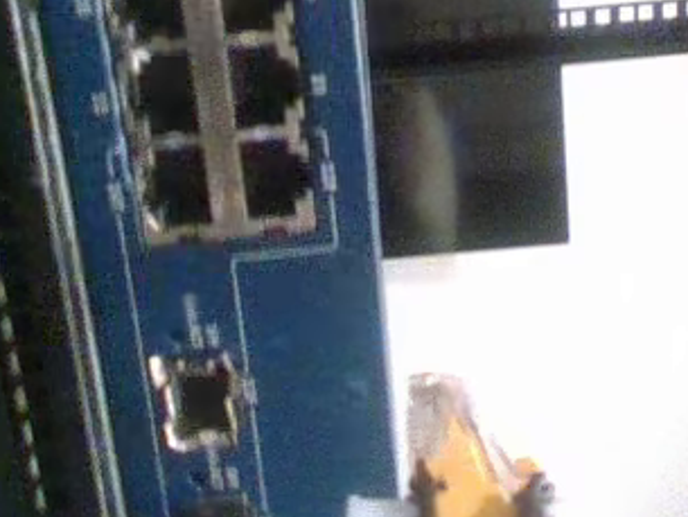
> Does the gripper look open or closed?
Hard to tell from this view
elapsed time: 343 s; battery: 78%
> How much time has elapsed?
343 s
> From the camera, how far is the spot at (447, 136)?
Roughly 300.6 cm.
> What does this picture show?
A blurry close-up of a blue panel with dark square ports in pale metal frames, next to a bright white area with a clear and orange object at the bottom.
